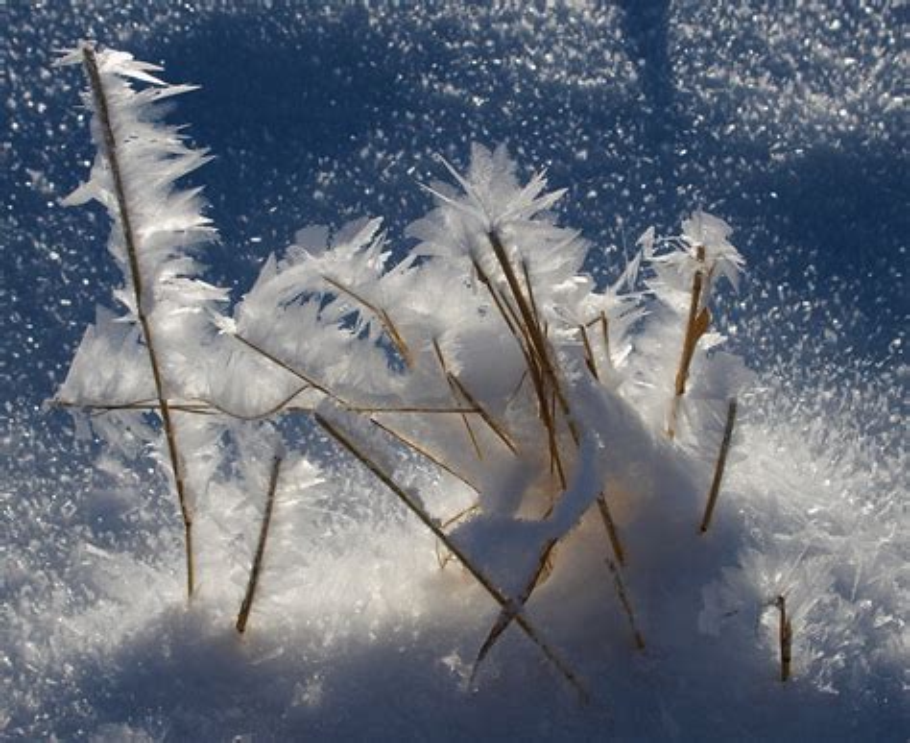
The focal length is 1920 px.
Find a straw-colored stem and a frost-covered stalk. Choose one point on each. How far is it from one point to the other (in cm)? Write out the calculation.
Straw-colored stem: pixel (141, 306), depth ~ 70.2 cm
Frost-covered stalk: pixel (144, 256), depth ~ 70.0 cm
Gap across the image ~ 1.8 cm
Depth gap = 70.2 - 70.0 = 0.2 cm
Straight-line distance = sqrt(gap across the image**2 + depth gap**2) = sqrt(1.8**2 + 0.2**2) = 1.8 cm
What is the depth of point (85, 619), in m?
0.764
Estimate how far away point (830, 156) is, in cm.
96.4
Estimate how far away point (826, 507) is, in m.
0.772
